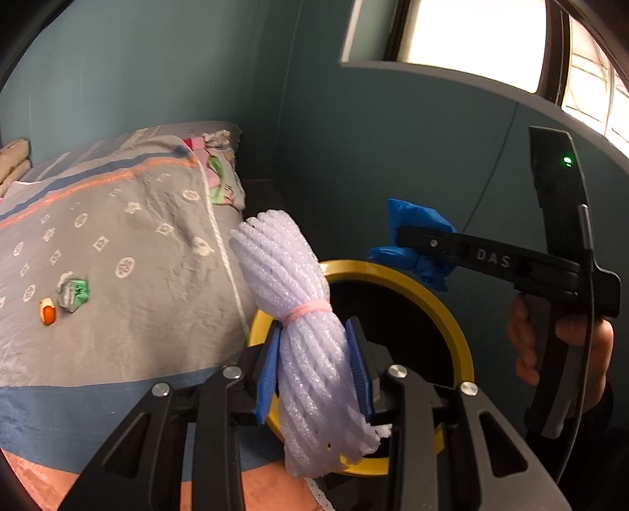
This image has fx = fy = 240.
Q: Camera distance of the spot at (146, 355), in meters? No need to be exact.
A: About 0.24 m.
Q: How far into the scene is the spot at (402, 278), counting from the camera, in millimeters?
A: Maybe 336 mm.
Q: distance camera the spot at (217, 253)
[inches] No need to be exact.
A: Around 16 in.
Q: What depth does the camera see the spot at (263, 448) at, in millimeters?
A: Estimated at 199 mm.
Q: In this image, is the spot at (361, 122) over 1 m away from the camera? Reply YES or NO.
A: NO.
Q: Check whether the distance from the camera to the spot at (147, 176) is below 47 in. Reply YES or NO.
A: YES.
